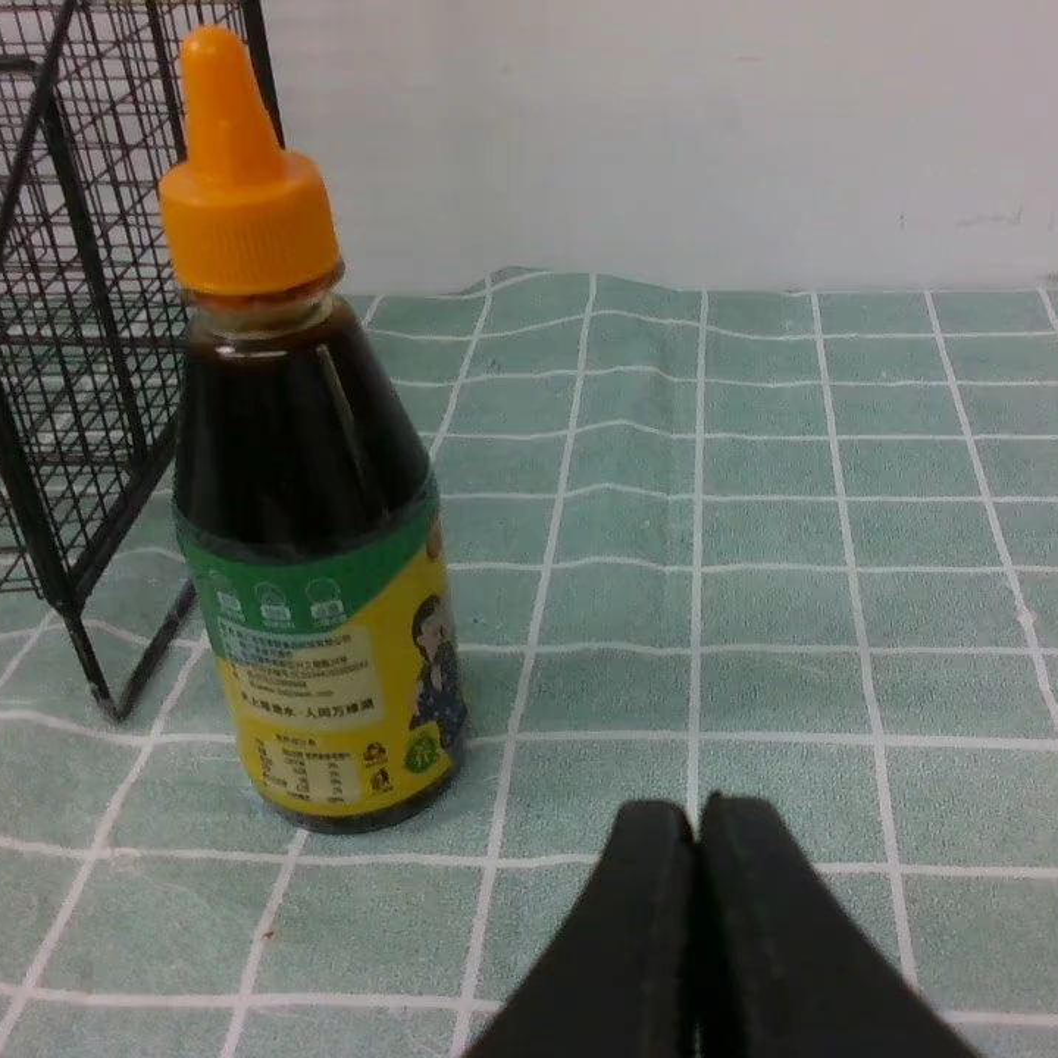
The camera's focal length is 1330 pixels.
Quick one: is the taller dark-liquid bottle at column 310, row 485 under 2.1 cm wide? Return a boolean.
false

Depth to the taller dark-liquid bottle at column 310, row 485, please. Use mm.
268 mm

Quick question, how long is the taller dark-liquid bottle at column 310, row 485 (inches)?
6.6 in

